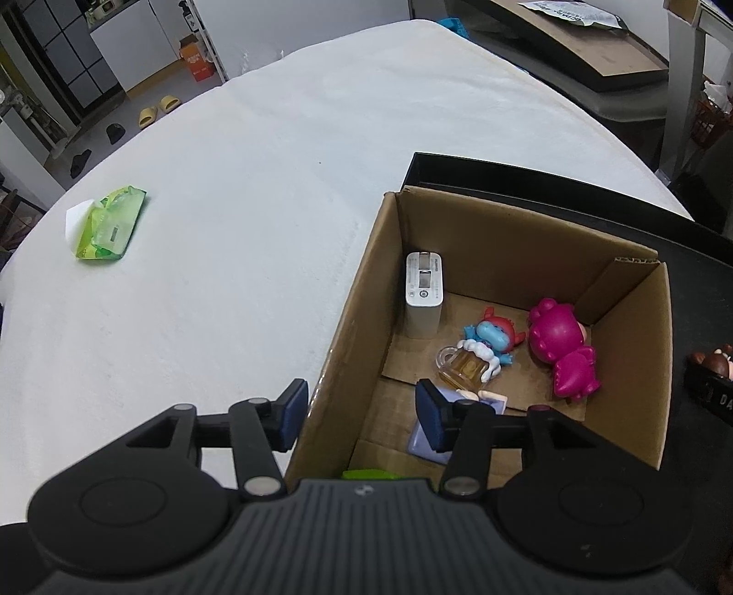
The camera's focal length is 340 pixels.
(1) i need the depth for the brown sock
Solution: The camera can't see the brown sock from here.
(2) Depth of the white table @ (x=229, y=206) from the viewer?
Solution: ~32.2 centimeters
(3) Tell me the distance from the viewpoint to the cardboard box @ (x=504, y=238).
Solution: ~16.5 centimeters
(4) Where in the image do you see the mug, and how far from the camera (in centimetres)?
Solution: (x=481, y=350), 18.6 centimeters
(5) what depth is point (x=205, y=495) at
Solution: ~5.2 centimeters
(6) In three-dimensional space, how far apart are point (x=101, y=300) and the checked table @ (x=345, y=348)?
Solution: I can't see the checked table here.
